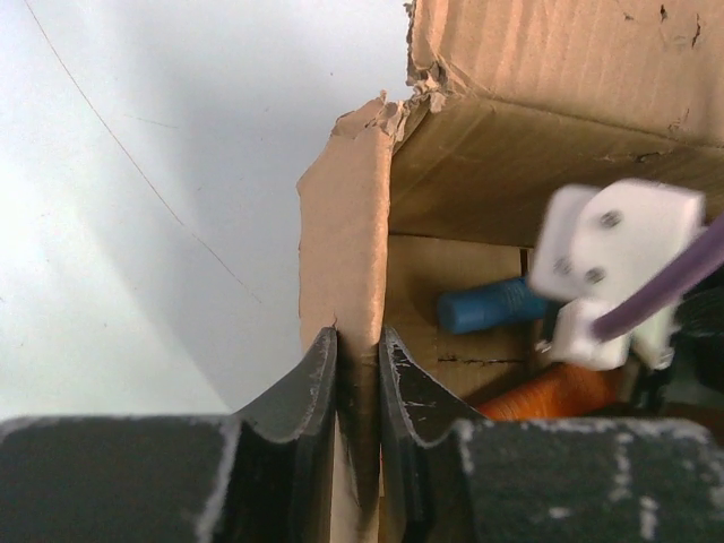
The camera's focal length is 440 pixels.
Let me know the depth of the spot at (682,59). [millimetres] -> 167 mm
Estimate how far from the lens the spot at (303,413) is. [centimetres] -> 8.1 cm
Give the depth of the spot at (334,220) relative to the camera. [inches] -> 6.8 in
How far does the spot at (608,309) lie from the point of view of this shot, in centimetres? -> 13.7 cm
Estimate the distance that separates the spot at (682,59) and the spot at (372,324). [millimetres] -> 159 mm
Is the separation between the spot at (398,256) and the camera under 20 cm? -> no
